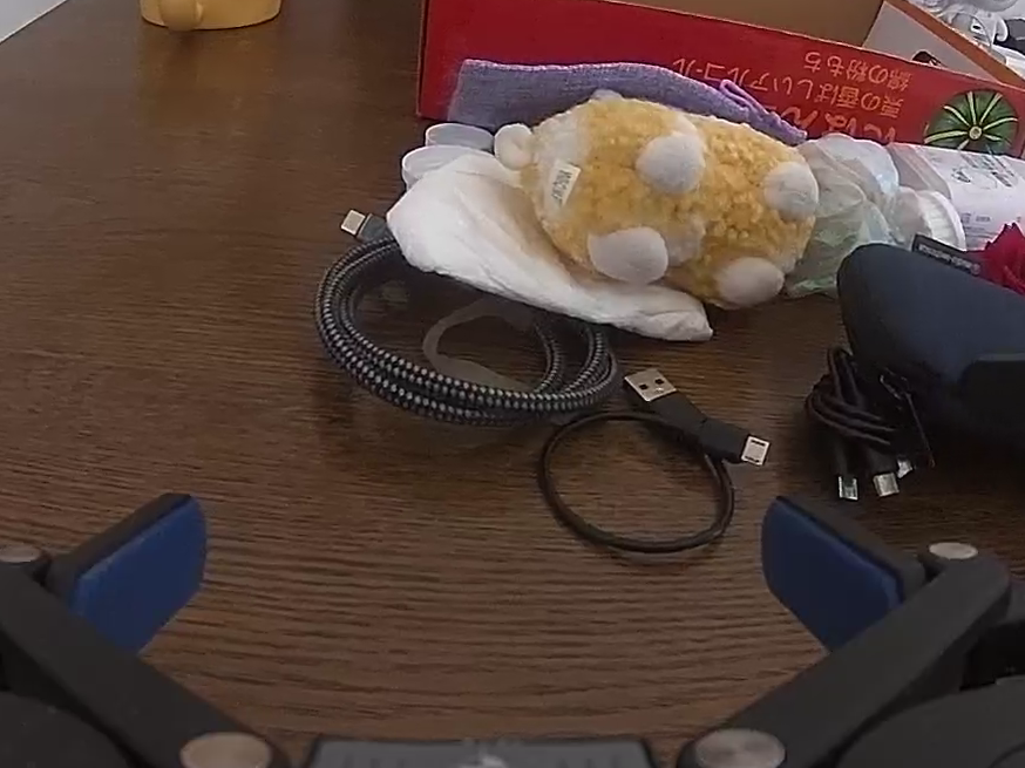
the yellow plush toy, width
A) 53 mm
B) 105 mm
C) 75 mm
A
How long is the yellow plush toy physically?
A) 53 mm
B) 75 mm
C) 105 mm
C
The yellow plush toy or the red cardboard box, farther from camera?
A) the red cardboard box
B) the yellow plush toy
A
